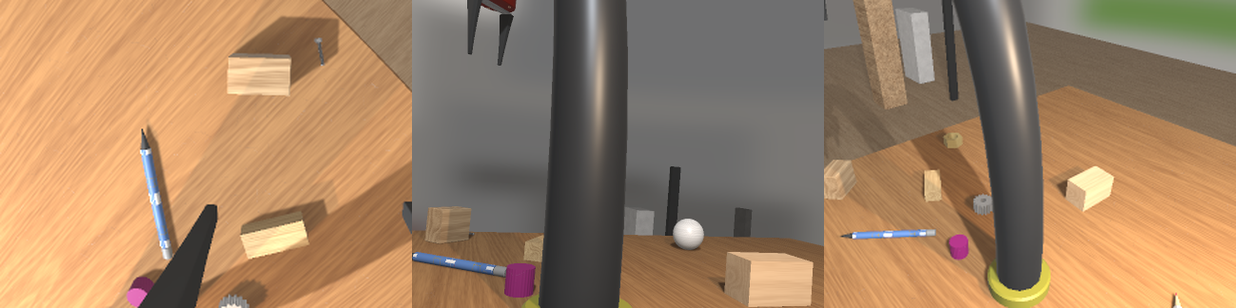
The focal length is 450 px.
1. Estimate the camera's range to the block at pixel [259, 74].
About 15.0 inches
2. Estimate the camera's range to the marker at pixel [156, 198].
About 18.6 inches
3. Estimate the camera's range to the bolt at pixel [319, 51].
About 16.2 inches
